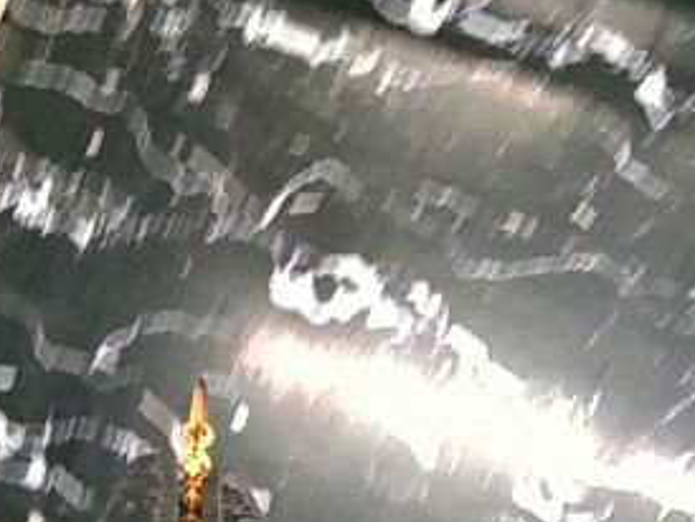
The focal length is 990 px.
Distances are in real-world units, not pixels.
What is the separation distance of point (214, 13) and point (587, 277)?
0.618ft

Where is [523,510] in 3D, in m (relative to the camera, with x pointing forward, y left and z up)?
(0.396, -0.069, -0.099)

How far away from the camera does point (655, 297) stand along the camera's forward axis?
424 millimetres

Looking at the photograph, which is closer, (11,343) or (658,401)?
(11,343)

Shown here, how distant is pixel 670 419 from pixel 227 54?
0.768 ft

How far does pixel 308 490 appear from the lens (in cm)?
38.4

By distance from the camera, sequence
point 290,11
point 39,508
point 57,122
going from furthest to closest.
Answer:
point 290,11 → point 57,122 → point 39,508

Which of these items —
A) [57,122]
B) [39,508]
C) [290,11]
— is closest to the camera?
[39,508]

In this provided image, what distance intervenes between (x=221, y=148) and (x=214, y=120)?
12 mm

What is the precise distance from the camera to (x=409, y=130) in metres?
0.423

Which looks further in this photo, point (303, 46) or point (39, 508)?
point (303, 46)

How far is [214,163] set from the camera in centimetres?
40.7

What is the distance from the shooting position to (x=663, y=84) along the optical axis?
17.51 inches

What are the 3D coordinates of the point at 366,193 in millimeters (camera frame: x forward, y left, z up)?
(414, -7, 27)

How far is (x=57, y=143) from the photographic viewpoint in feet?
1.307

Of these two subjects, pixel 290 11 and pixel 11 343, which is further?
pixel 290 11

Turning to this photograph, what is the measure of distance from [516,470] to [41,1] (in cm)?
27.3

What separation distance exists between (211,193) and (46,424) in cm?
11.4

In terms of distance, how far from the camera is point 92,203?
1.296 feet

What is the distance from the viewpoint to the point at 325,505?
384 millimetres

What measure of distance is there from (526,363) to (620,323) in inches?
1.68

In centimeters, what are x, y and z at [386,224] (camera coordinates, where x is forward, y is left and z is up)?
(41.3, -1.5, 1.4)

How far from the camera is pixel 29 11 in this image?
409mm
